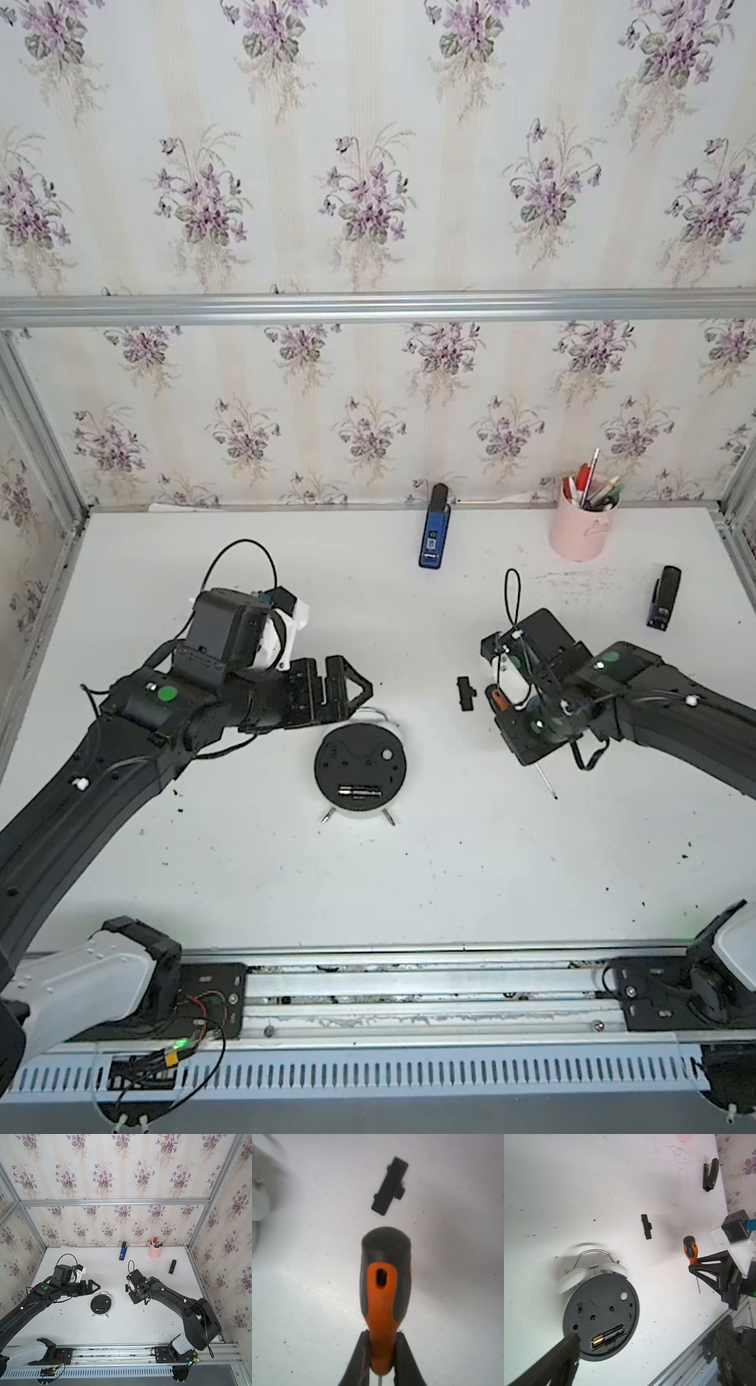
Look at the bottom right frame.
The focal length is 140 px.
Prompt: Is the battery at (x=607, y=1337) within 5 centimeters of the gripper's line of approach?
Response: No.

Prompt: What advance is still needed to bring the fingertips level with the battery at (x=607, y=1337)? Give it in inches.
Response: About 3.1 inches.

